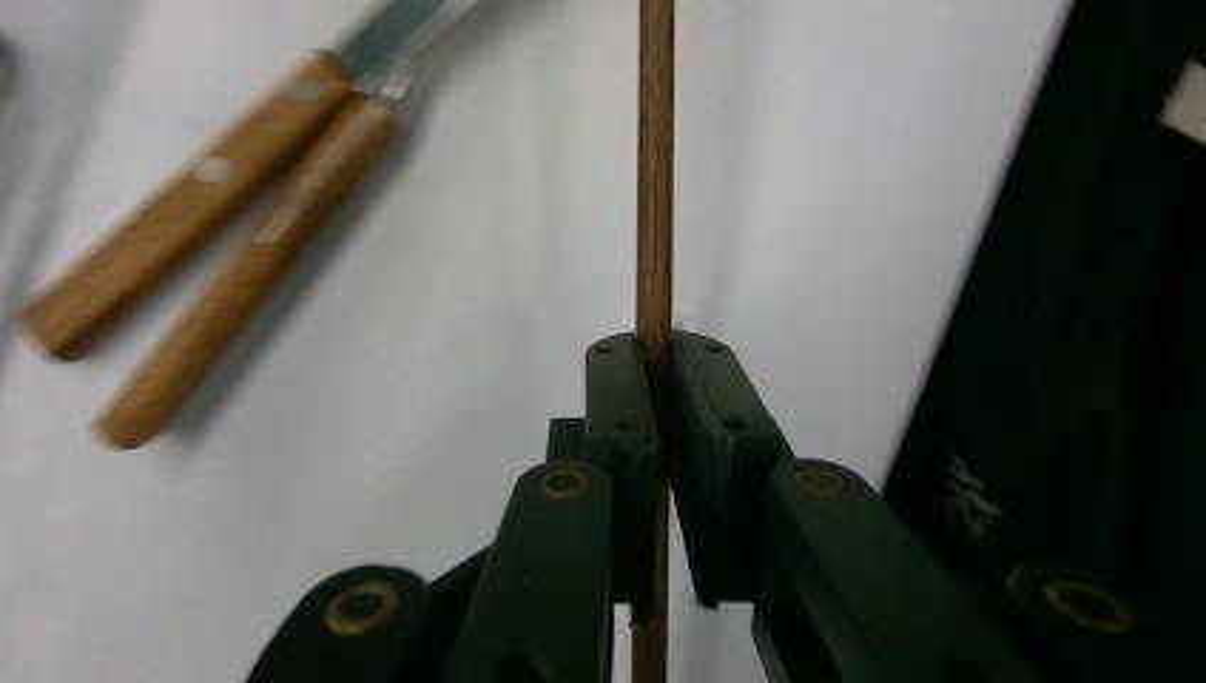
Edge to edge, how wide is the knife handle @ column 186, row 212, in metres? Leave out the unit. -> 0.015
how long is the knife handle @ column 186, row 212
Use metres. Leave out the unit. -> 0.098
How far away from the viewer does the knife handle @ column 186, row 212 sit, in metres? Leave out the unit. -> 0.144
